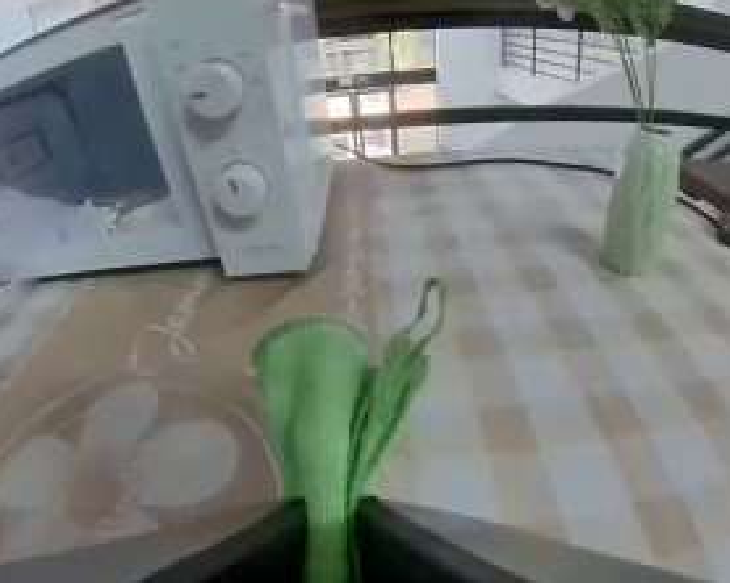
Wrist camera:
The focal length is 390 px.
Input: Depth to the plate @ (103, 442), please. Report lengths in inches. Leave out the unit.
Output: 8.8
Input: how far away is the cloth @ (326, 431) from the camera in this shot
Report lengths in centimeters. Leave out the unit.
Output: 10.6
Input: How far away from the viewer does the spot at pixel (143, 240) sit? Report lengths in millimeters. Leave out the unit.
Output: 368
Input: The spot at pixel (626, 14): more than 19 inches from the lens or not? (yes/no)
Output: No.
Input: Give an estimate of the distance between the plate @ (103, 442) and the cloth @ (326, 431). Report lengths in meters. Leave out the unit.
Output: 0.212
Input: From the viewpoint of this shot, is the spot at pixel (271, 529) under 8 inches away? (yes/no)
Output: Yes.
